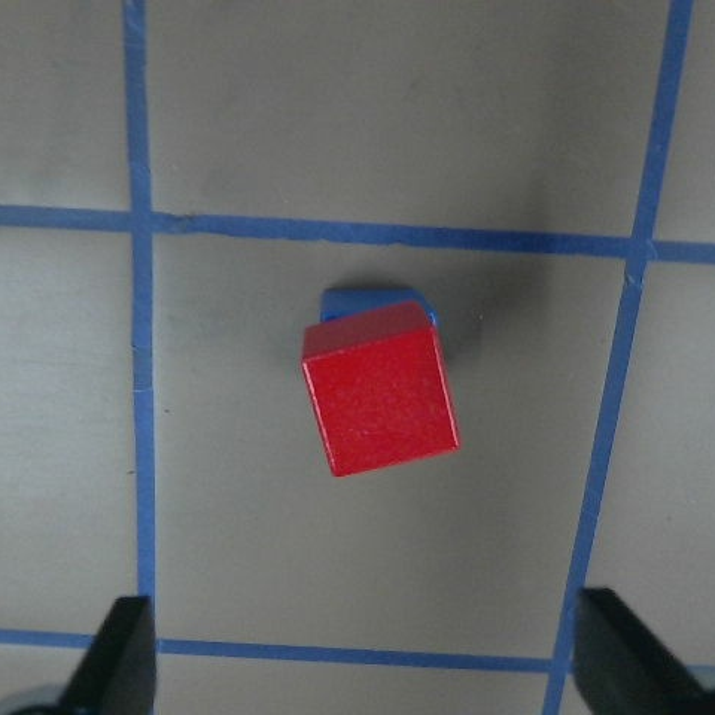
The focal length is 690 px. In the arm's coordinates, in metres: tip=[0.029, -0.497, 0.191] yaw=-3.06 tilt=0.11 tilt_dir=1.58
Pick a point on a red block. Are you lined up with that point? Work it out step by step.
Red block: pixel (373, 365)
Going straight down, the gripper lands at: (344, 454)
Error right in the picture ≈ 0.011 m
Error up in the picture ≈ 0.034 m
Picture right, in the arm's axes = (cos(yaw), sin(yaw)) = (cos(-3.06), sin(-3.06)) = (-0.997, -0.082)
Picture up, in the arm's axes = (-sin(yaw), cos(yaw)) = (0.082, -0.997)
Move = error right * picture right + error up * picture up = 0.011 * (-0.997, -0.082) + 0.034 * (0.082, -0.997) = (-0.008, -0.035) m
Goal = tip + move = (0.029, -0.497) + (-0.008, -0.035) = (0.021, -0.532) m
Length of the move = sqrt((-0.008)^2 + (-0.035)^2) = 0.036 m
Lined up (within 0.02 m)? 0.036 >= 0.02, so no
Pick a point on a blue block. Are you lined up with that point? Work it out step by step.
Blue block: pixel (343, 301)
Going straight down, the gripper lands at: (344, 454)
Error right in the picture ≈ 0.003 m
Error up in the picture ≈ 0.048 m
Picture right, in the arm's axes = (cos(yaw), sin(yaw)) = (cos(-3.06), sin(-3.06)) = (-0.997, -0.082)
Picture up, in the arm's axes = (-sin(yaw), cos(yaw)) = (0.082, -0.997)
Move = error right * picture right + error up * picture up = 0.003 * (-0.997, -0.082) + 0.048 * (0.082, -0.997) = (0.001, -0.048) m
Goal = tip + move = (0.029, -0.497) + (0.001, -0.048) = (0.030, -0.545) m
Length of the move = sqrt(0.001^2 + (-0.048)^2) = 0.048 m
Lined up (within 0.02 m)? 0.048 >= 0.02, so no
